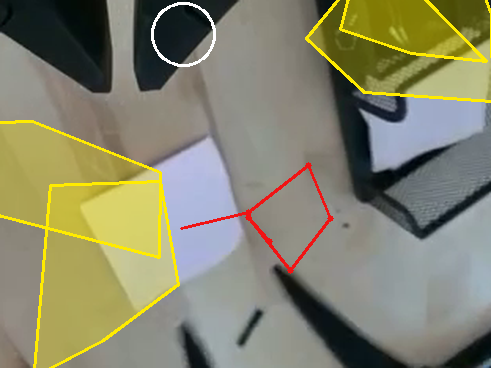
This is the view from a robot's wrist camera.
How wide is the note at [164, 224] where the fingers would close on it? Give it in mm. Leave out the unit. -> 74
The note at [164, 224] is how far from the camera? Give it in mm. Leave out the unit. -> 267
